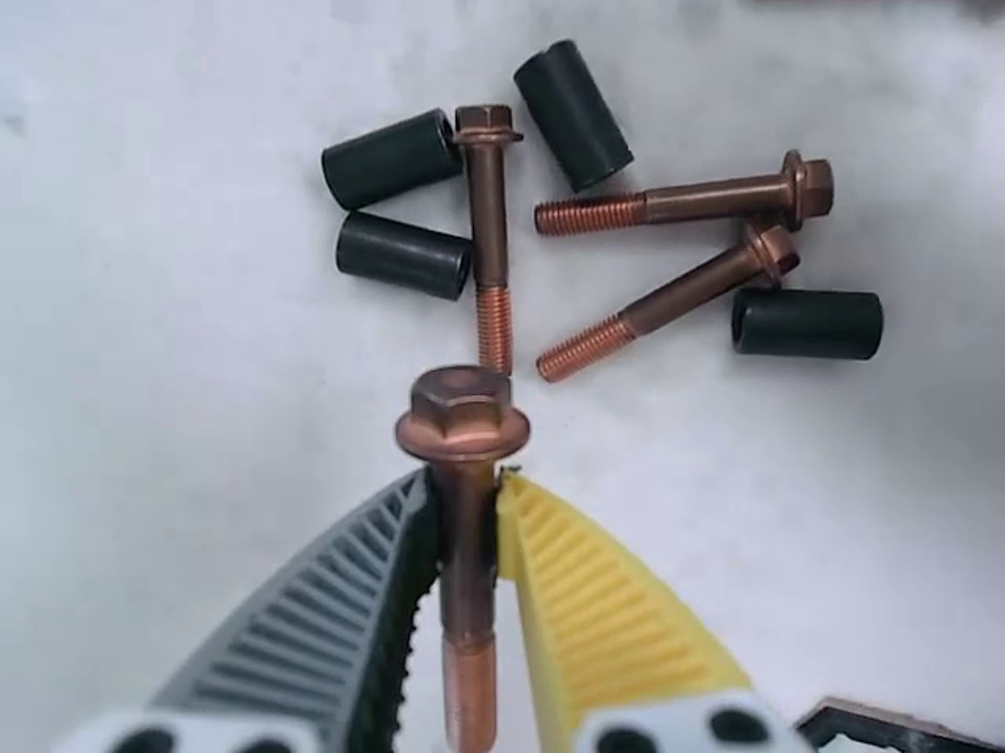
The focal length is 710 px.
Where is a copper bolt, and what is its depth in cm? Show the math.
Pixel: (765, 251)
Endpoints: (583, 368), (789, 235)
Apparent span = √((789 − 583)² + (368 − 235)²) = 245 px
True span ≈ 6.7 cm
Distance = focal length × true span ÷ apparent span = 710 × 6.7 ÷ 245 = 19.4 cm
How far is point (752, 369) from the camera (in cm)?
20.3
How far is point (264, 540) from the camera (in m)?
0.245
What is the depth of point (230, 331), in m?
0.228
